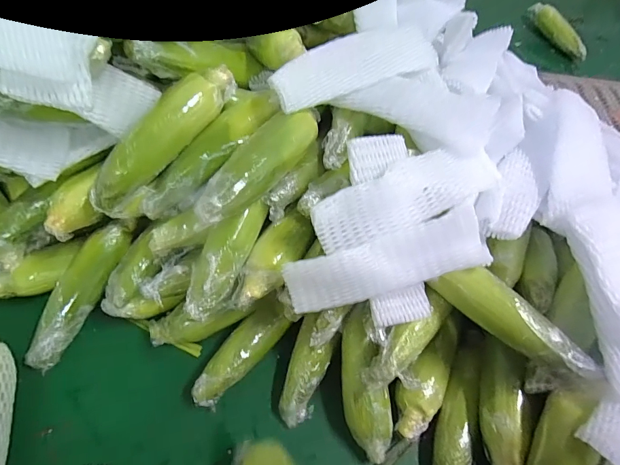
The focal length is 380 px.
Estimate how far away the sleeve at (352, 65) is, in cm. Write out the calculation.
Edges: (273, 90), (425, 38)
True size ~ 20.3 cm
Size in pixels = sqrt((425 - 273)**2 + (90 - 38)**2) = 161 px
Depth = focal length * true size / size in pixels = 380 * 20.3 / 161 = 47.9 cm
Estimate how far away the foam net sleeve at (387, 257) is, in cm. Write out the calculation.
Edges: (290, 299), (480, 234)
True size ~ 21.6 cm
Size in pixels = sqrt((480 - 290)**2 + (299 - 234)**2) = 201 px
Depth = focal length * true size / size in pixels = 380 * 21.6 / 201 = 40.8 cm
